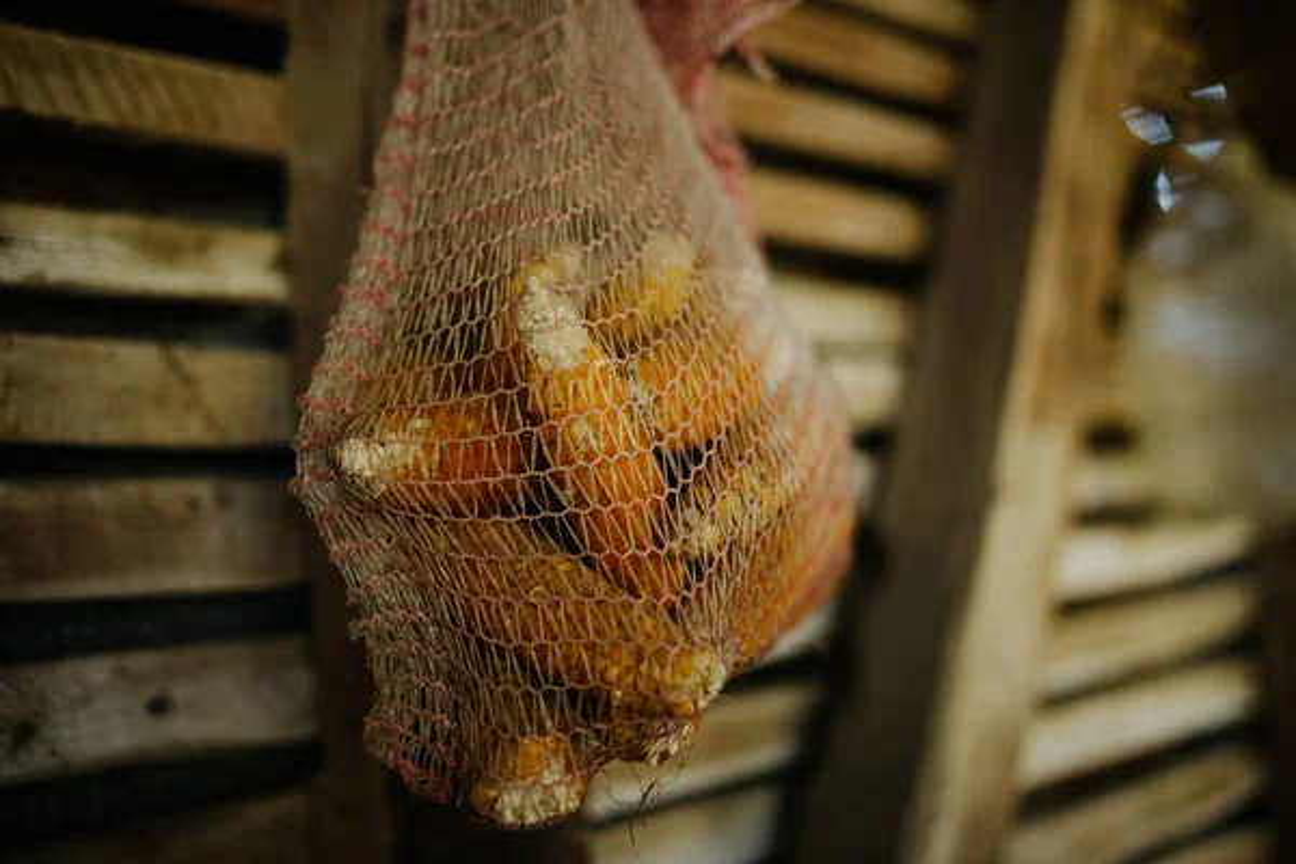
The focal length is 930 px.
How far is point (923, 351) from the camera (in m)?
0.765
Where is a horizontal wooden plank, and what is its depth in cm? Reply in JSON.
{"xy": [1137, 720], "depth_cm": 97.5}
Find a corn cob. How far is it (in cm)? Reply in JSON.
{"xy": [595, 446], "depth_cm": 36.4}
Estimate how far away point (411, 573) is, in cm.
39.3
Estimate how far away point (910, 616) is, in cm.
72.8
